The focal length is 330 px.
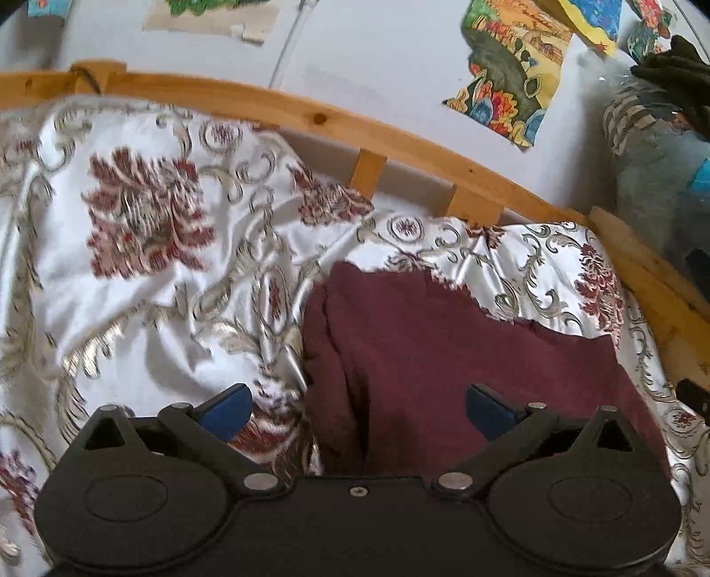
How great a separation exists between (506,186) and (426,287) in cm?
36.2

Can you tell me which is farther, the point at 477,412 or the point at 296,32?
the point at 296,32

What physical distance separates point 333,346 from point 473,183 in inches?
18.83

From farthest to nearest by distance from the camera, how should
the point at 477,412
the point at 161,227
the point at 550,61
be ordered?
the point at 550,61, the point at 161,227, the point at 477,412

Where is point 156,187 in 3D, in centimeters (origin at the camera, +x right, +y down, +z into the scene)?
(-21.7, -12.7, 29.4)

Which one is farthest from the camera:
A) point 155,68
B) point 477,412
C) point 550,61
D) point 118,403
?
point 550,61

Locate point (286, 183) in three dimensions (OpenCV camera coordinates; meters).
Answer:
(-0.105, -0.176, 0.452)

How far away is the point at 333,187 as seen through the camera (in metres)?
0.51

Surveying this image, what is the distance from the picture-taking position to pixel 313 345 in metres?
0.25

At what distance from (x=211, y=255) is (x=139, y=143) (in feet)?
0.55

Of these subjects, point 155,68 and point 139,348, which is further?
point 155,68

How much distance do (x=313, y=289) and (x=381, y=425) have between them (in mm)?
157

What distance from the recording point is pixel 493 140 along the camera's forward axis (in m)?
0.60

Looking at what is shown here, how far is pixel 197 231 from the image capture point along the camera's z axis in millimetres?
324

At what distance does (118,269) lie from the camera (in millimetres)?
234

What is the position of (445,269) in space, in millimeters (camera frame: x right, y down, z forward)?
(119, -51, 445)

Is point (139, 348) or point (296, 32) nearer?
point (139, 348)

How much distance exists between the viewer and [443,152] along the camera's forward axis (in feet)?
1.77

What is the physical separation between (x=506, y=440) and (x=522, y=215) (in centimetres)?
67.3

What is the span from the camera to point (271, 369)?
235 mm

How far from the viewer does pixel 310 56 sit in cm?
46.8

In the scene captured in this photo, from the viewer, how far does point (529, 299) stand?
1.501ft

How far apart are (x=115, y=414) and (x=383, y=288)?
311mm
